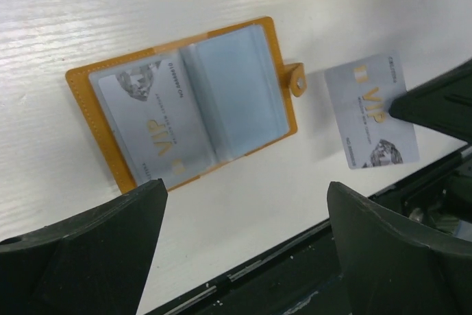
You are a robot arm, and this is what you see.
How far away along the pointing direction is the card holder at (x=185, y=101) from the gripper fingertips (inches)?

about 3.3 inches

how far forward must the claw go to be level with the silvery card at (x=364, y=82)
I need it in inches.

about 3.6 inches

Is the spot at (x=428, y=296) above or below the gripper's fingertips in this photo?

below

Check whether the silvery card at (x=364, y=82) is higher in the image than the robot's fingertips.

yes

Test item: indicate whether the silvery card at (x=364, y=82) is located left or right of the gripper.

right

